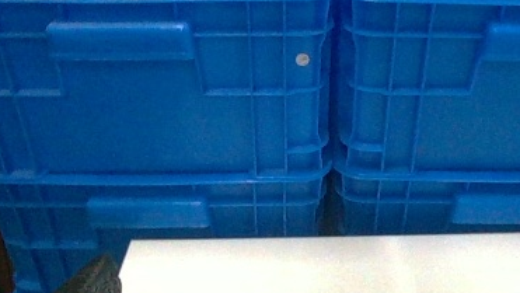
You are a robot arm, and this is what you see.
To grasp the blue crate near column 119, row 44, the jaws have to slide left.
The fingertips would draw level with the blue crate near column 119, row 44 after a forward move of 308 mm.
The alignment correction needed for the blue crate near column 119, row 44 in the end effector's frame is 140 mm left and 71 mm down.
